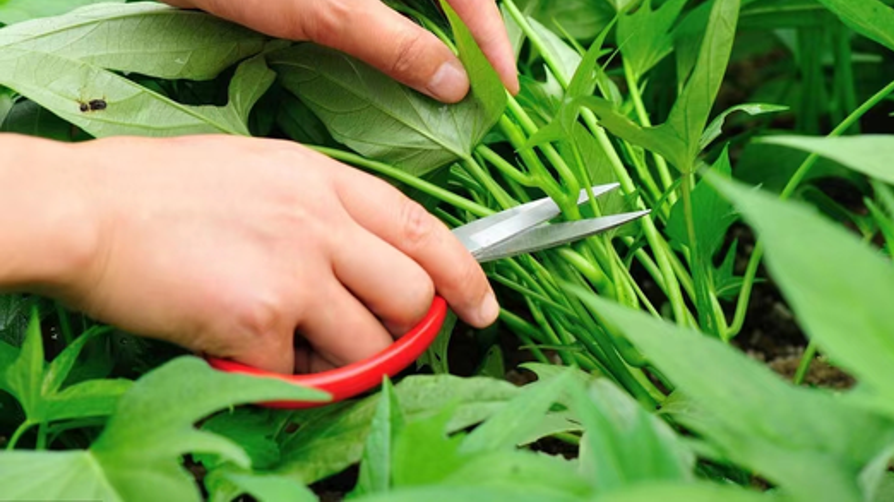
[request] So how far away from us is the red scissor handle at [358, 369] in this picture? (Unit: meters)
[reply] Around 0.599 meters.
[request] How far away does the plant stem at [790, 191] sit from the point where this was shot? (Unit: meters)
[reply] Around 0.690 meters.
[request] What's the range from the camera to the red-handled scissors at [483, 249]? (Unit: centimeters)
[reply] Around 65.8 centimeters.
